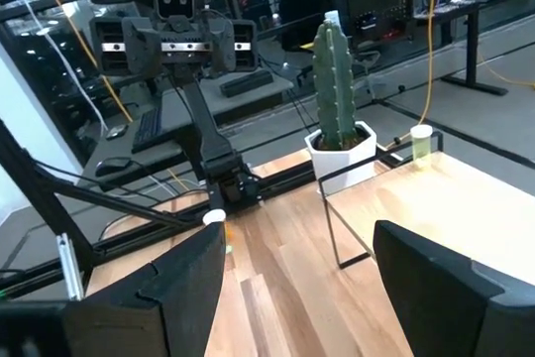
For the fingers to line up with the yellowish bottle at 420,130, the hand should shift 19.2 centimeters to the right.
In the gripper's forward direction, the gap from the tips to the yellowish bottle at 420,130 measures 34.7 centimeters.
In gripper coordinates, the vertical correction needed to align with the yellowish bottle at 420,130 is 3.8 centimeters down.
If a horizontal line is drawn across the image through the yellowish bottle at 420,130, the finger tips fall below it.
